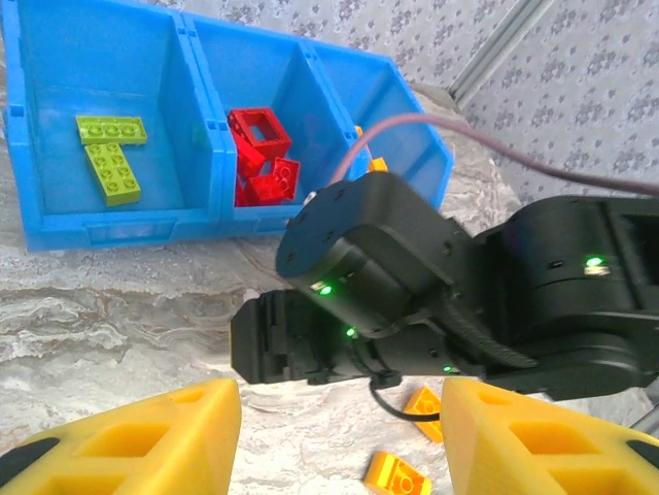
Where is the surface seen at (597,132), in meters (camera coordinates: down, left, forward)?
(-0.210, -0.479, 0.727)

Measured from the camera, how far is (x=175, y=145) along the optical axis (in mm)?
452

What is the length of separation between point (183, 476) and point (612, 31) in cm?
90.9

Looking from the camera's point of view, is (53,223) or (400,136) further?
(400,136)

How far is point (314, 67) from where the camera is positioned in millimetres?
495

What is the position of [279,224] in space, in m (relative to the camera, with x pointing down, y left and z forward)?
(-0.026, 0.059, 0.436)

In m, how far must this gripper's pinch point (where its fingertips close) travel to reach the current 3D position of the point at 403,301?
0.10

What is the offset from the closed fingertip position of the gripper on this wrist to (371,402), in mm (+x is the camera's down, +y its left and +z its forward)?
(124, -36, 322)

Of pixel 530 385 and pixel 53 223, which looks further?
pixel 53 223

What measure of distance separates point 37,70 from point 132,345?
30.7cm

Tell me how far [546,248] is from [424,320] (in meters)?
0.06

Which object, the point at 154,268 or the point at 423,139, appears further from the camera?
the point at 423,139

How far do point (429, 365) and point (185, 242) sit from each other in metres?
0.30

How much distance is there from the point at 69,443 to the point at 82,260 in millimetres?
355

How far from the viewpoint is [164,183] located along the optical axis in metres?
0.44

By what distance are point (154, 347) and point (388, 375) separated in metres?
0.22

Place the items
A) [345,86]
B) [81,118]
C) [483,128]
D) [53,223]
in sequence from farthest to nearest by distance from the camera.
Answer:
1. [483,128]
2. [345,86]
3. [81,118]
4. [53,223]

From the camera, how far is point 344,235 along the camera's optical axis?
167mm

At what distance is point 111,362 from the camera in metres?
0.33

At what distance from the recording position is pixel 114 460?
2.26 inches

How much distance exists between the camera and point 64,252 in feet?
1.18

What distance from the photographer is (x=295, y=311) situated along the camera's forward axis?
0.27 metres

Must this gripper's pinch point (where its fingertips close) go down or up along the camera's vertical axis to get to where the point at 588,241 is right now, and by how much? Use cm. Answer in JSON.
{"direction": "up", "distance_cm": 3.8}

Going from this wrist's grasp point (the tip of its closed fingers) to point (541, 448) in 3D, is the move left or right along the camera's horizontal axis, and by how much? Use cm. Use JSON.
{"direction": "right", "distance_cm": 3.5}

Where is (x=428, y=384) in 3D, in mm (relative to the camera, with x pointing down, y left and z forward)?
(154, -107, 458)

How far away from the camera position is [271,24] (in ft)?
2.13

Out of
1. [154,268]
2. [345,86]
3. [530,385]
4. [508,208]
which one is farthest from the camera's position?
[508,208]
